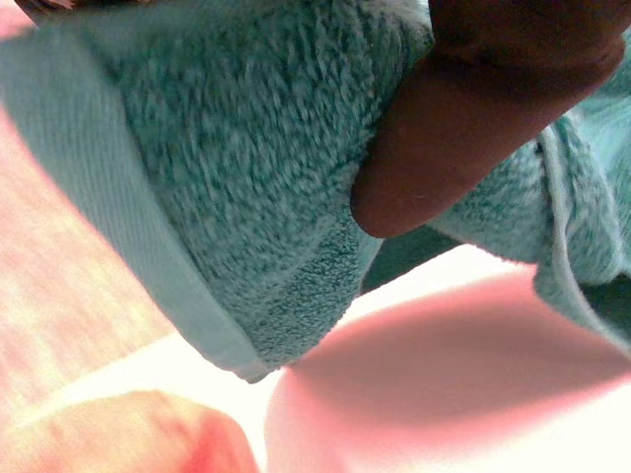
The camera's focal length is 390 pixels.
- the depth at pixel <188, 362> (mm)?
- 502 mm
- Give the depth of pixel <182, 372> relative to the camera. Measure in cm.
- 47.9 cm
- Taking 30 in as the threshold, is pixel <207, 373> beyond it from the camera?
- no
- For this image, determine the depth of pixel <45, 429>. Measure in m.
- 0.320 m
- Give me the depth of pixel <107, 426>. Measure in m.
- 0.332 m
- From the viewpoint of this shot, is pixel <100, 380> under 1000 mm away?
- yes
